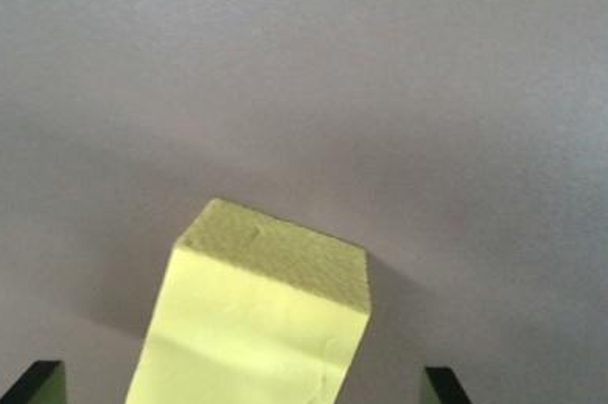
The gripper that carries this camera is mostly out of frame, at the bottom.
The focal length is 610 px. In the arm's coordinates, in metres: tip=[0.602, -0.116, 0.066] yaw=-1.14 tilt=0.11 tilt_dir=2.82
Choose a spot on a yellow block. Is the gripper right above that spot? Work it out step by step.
Yellow block: at (249, 341)
Spot straight below the gripper: (250, 372)
Error right in the picture ≈ 0.000 m
Error up in the picture ≈ 0.010 m
Picture right, in the arm's axes = (cos(yaw), sin(yaw)) = (cos(-1.14), sin(-1.14)) = (0.418, -0.909)
Picture up, in the arm's axes = (-sin(yaw), cos(yaw)) = (0.909, 0.418)
Move = error right * picture right + error up * picture up = 0.000 * (0.418, -0.909) + 0.010 * (0.909, 0.418) = (0.009, 0.004) m
Goal = tip + move = (0.602, -0.116) + (0.009, 0.004) = (0.611, -0.112) m
Distance to move = sqrt(0.009^2 + 0.004^2) = 0.010 m
Lined up (within 0.02 m)? 0.010 < 0.02, so yes
